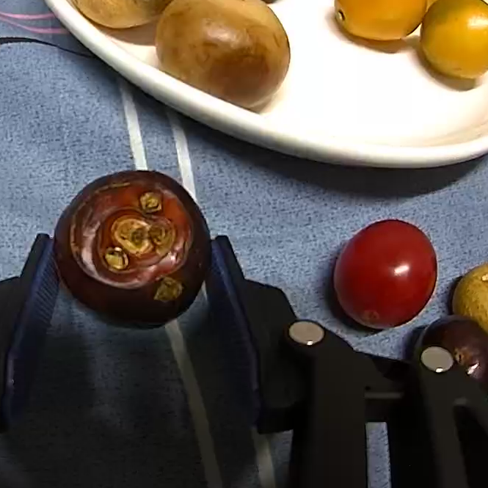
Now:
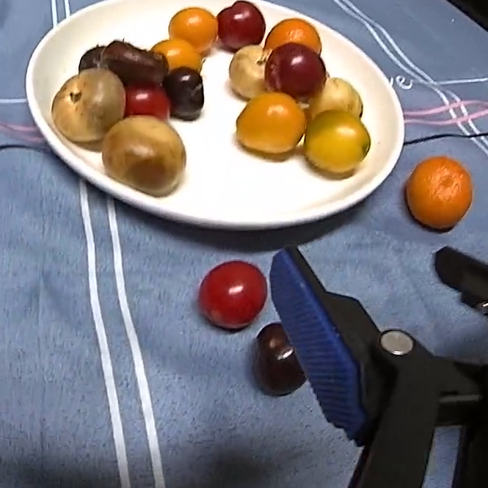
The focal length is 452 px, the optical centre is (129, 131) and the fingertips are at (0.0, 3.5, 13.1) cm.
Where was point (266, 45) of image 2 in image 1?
out of view
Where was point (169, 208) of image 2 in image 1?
[277, 131]
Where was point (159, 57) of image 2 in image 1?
out of view
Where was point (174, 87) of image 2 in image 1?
out of view
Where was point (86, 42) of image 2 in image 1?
out of view
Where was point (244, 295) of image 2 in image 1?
[412, 277]
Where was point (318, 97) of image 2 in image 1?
out of view
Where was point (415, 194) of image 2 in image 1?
out of view
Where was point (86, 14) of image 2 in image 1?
out of view
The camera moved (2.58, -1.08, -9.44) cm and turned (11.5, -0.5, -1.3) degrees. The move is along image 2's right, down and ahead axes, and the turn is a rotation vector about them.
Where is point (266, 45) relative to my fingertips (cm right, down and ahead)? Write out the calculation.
Match in image 1: out of view, so can't triangulate
Depth by eye ≈ 32.8 cm
Right of the camera ≈ 10.3 cm
Down from the camera ≈ -6.5 cm
Offset = (right, down, depth) − fingertips = (10.3, -6.5, 32.8) − (0.0, 3.5, 13.1) = (10.3, -10.0, 19.7) cm
Would the fingertips close on that exact spot? no
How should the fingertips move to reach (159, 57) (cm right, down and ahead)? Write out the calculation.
Match in image 1: out of view, so can't triangulate
Depth by eye ≈ 26.6 cm
Right of the camera = (x − centre x) × depth / focal length = (159 − 129) × 26.6 / 452 = 1.8 cm
Down from the camera = (y − centre y) × depth / focal length = (57 − 131) × 26.6 / 452 = -4.4 cm
Offset = (right, down, depth) − fingertips = (1.8, -4.4, 26.6) − (0.0, 3.5, 13.1) = (1.8, -7.9, 13.5) cm
Would the fingertips close on that exact spot? no
